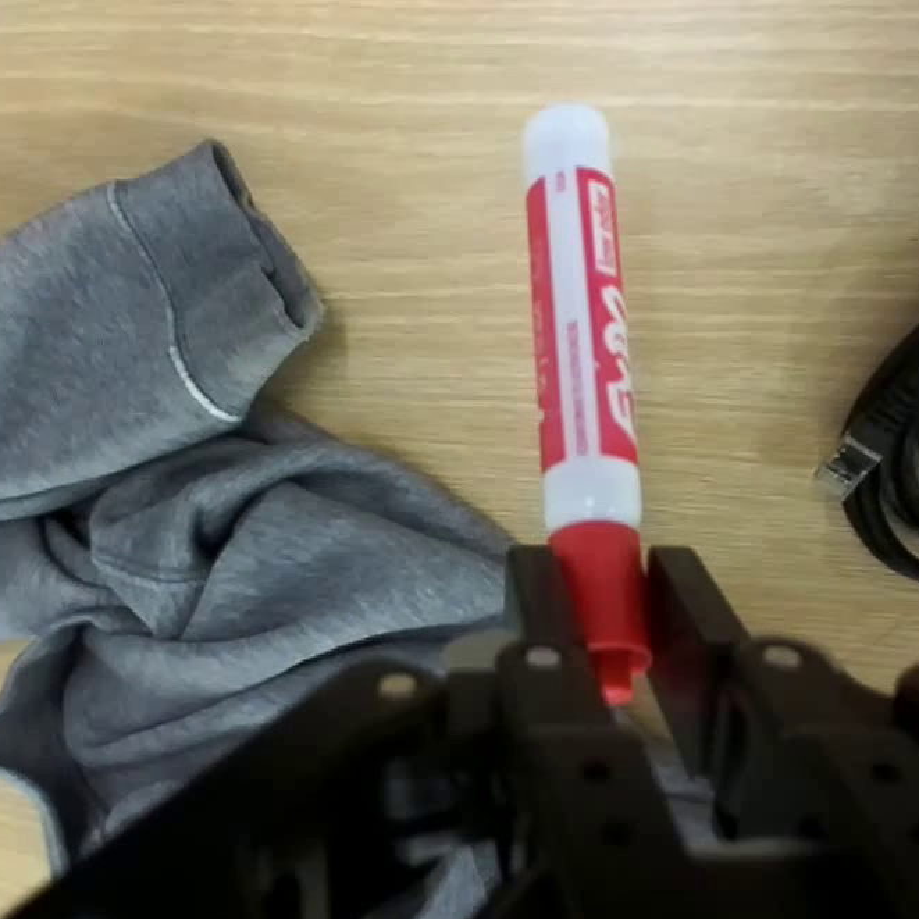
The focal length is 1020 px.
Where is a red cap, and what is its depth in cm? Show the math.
Pixel: (594, 547)
Edge pixels: (587, 522), (639, 671)
Span in the image = sqrt((639 - 587)^2 + (671 - 522)^2) = 158 px
Physical span ≈ 2.5 cm
Distance from the camera = focal length * physical span / span in the image = 1020 * 2.5 / 158 = 16.1 cm
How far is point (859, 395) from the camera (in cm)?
31.7
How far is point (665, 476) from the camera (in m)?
0.346
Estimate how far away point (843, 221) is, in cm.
30.9
